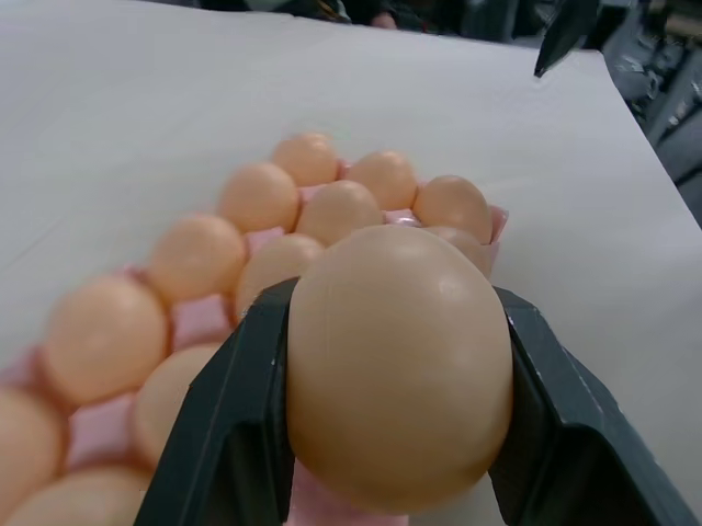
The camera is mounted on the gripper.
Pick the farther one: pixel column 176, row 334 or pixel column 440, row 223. pixel column 440, row 223
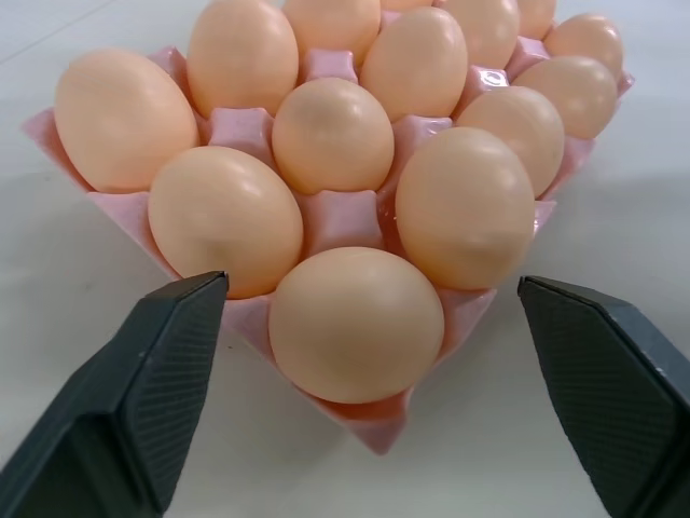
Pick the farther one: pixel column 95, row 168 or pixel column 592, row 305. pixel column 95, row 168
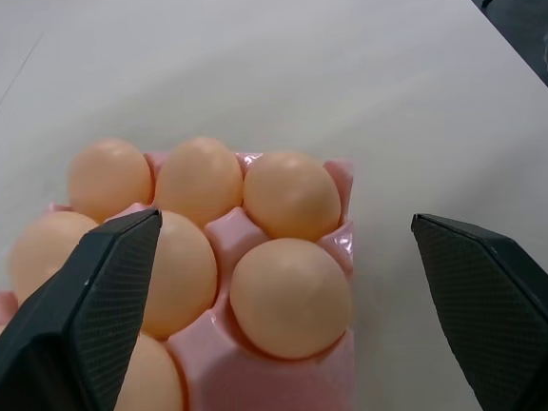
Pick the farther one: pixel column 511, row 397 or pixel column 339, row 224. pixel column 339, row 224
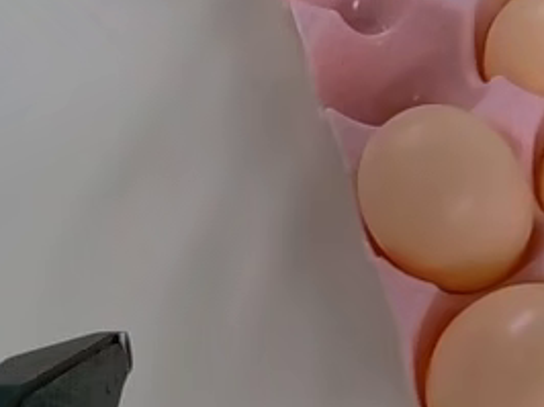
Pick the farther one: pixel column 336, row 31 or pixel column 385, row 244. pixel column 336, row 31
